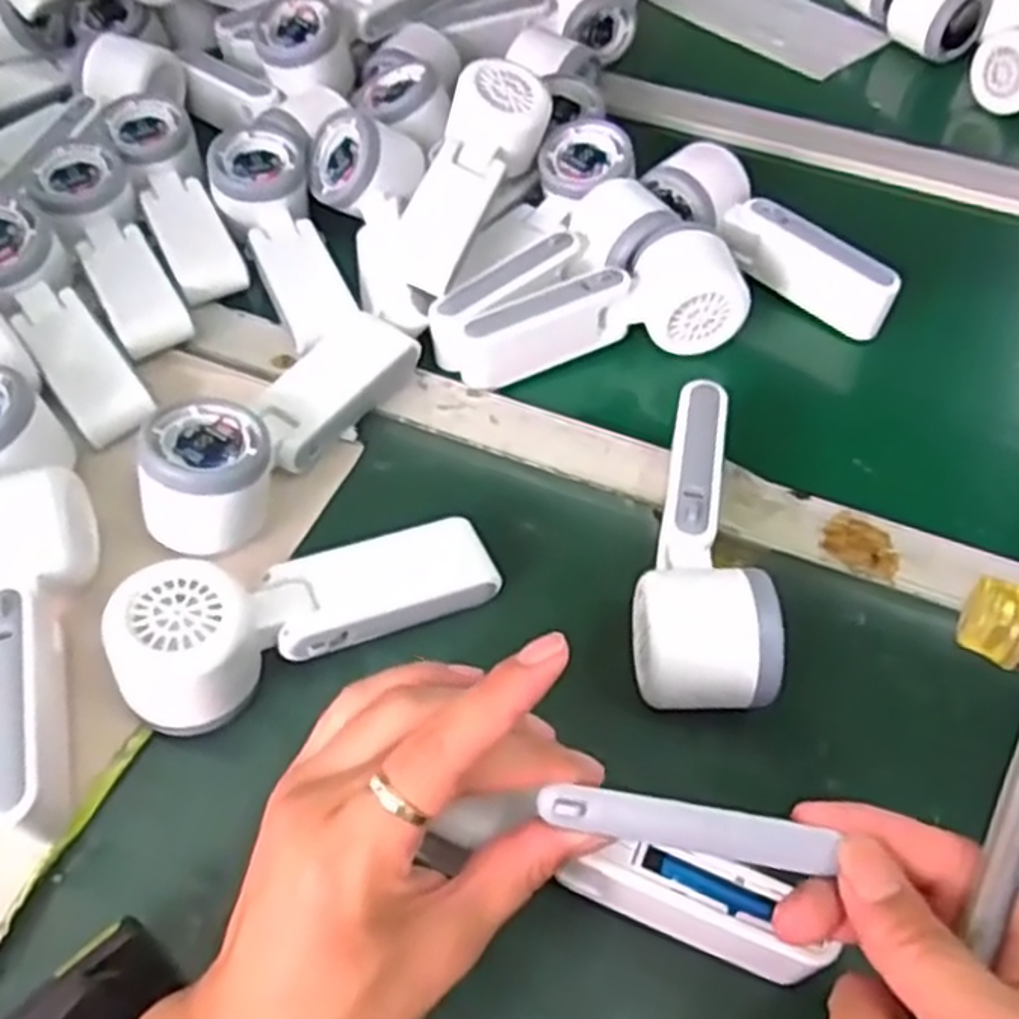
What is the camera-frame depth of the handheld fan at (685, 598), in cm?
44.2
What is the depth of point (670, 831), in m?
0.296
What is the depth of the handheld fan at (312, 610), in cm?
42.2
